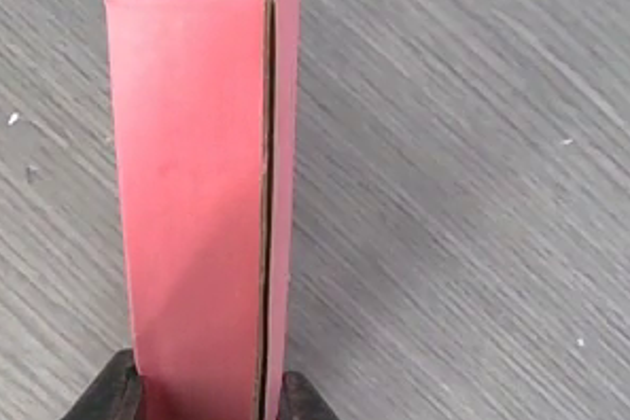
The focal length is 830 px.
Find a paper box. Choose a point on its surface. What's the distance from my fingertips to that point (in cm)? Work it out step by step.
Where the fingertips would meet: at (212, 381), depth ≈ 14.9 cm
Paper box: at (204, 18), depth ≈ 11.3 cm
Forward = object depth − fingertip depth = 11.3 − 14.9 = -3.6 cm
Right of the fingertips ≈ 0.0 cm
Down from the fingertips ≈ -5.4 cm
Distance = √(forward² + right² + down²) = √((-3.6)² + 0.0² + (-5.4)²) = 6.5 cm
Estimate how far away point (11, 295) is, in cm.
21.6
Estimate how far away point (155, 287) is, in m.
0.130
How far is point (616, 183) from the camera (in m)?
0.219
